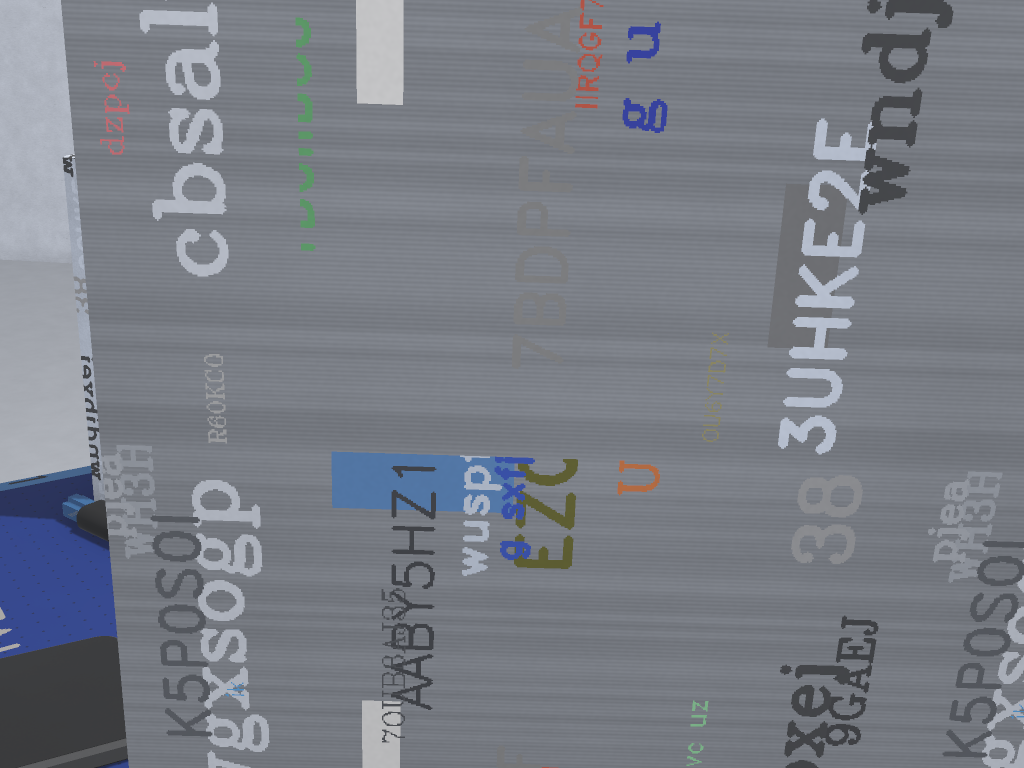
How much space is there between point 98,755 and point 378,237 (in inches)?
11.94

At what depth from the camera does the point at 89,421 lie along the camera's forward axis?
53.9cm

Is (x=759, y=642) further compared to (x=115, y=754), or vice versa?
(x=115, y=754)

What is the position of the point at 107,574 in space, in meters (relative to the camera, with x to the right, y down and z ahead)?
(-0.178, 0.084, 0.500)

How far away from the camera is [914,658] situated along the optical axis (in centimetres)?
15.4

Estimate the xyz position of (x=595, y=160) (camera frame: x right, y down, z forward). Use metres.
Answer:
(0.010, -0.026, 0.132)

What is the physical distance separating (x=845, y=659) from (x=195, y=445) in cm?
9.1

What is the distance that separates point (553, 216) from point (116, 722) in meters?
0.320

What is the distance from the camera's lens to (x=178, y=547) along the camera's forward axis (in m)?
0.148

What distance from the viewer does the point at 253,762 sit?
0.159m

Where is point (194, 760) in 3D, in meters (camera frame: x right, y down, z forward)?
(-0.044, 0.052, 0.159)

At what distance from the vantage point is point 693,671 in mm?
155

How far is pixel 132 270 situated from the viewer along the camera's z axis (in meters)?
0.136

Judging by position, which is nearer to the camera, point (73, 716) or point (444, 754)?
point (444, 754)

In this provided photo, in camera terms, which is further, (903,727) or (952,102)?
(903,727)

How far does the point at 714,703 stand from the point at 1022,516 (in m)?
0.047

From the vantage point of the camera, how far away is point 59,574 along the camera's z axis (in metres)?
0.499

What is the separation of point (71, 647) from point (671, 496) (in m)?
0.351

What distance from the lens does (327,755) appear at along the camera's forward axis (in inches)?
6.25

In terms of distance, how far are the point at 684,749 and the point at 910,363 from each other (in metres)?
0.062

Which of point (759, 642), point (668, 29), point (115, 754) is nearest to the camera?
point (668, 29)

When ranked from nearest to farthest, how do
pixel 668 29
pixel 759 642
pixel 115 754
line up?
pixel 668 29
pixel 759 642
pixel 115 754

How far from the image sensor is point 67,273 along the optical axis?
12.631ft
